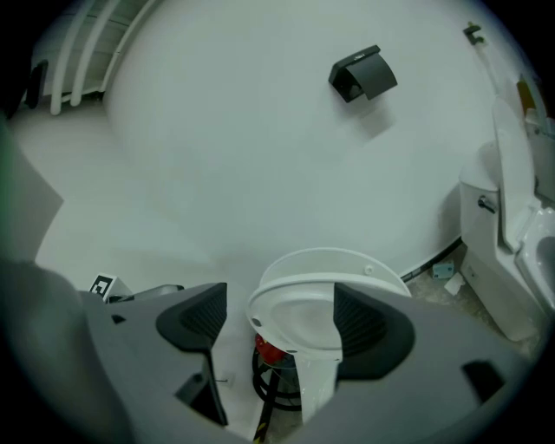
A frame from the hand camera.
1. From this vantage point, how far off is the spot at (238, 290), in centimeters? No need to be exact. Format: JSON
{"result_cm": 85}
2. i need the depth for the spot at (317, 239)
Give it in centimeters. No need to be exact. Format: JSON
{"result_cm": 56}
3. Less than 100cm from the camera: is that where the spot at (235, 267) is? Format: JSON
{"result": true}
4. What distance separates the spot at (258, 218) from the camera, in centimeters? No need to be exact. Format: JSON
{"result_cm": 57}
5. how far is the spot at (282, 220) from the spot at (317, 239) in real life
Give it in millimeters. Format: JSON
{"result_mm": 181}
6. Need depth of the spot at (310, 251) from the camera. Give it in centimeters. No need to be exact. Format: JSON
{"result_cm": 23}
